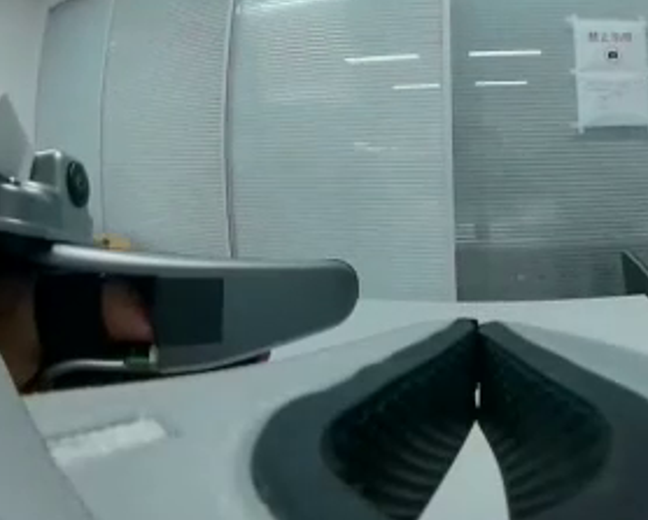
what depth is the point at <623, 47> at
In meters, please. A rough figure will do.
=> 0.91 m
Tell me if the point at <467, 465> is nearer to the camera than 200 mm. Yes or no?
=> no
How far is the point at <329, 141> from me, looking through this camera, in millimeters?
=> 1638 mm
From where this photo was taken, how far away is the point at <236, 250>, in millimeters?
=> 2058 mm
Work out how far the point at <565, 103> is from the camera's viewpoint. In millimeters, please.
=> 1107 mm
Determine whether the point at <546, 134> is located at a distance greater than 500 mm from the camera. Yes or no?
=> yes
